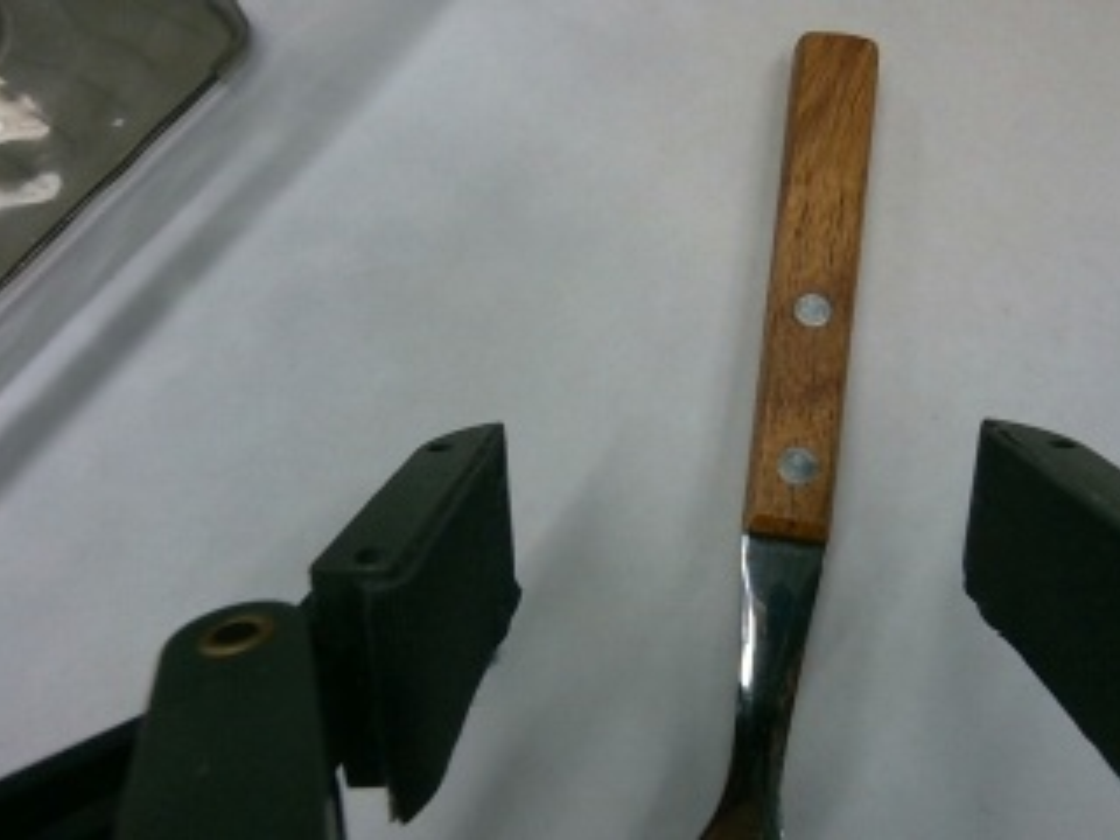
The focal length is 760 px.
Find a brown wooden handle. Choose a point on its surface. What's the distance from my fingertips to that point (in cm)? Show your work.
Where the fingertips would meet: at (743, 471), depth ≈ 11.4 cm
Brown wooden handle: at (831, 103), depth ≈ 13.9 cm
Forward = object depth - fingertip depth = 13.9 - 11.4 = 2.5 cm
Right of the fingertips ≈ 1.8 cm
Down from the fingertips ≈ -6.6 cm
Distance = sqrt(forward^2 + right^2 + down^2) = sqrt(2.5^2 + 1.8^2 + (-6.6)^2) = 7.3 cm
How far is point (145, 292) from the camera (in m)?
0.133
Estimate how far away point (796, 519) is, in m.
0.114
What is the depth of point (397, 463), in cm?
12.6
